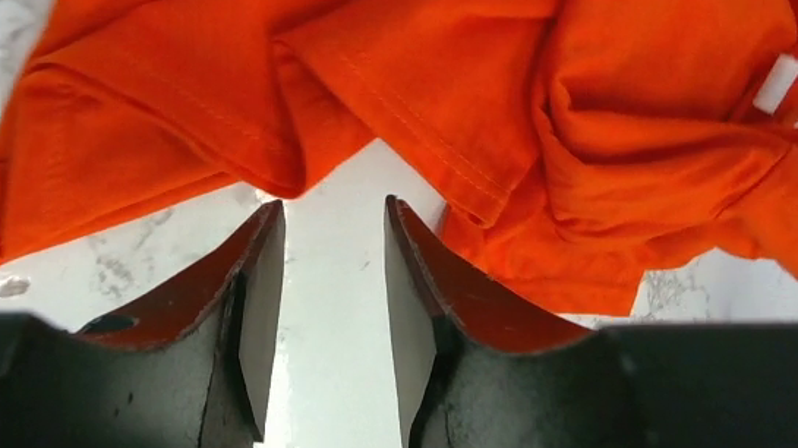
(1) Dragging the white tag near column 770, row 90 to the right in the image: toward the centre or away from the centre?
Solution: away from the centre
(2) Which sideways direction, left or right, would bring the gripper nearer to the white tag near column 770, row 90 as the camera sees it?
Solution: right
